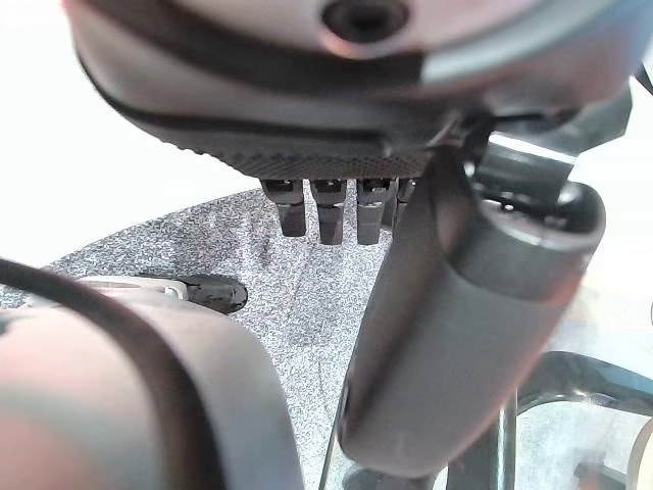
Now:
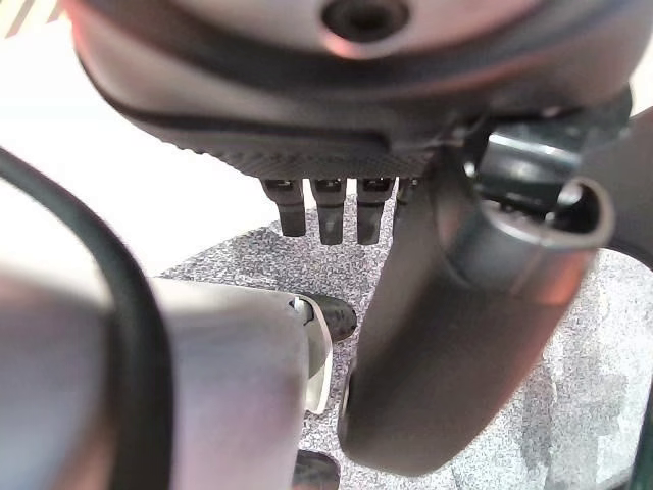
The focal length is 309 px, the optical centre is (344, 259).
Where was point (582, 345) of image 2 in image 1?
hidden
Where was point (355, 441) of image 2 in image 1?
on the gripper
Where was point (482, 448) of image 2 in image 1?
hidden
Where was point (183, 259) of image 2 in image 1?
[81, 246]
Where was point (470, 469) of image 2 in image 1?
hidden
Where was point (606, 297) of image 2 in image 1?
hidden
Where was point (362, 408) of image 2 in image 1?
on the gripper
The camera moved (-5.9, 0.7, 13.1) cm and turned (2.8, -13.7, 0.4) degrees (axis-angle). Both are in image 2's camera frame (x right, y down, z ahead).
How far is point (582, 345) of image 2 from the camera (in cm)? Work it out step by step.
In image 1: hidden, so can't triangulate
Estimated depth ≈ 59.5 cm
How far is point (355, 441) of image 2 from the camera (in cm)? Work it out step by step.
In image 1: it moves with the camera, so can't triangulate
Estimated depth ≈ 11.5 cm
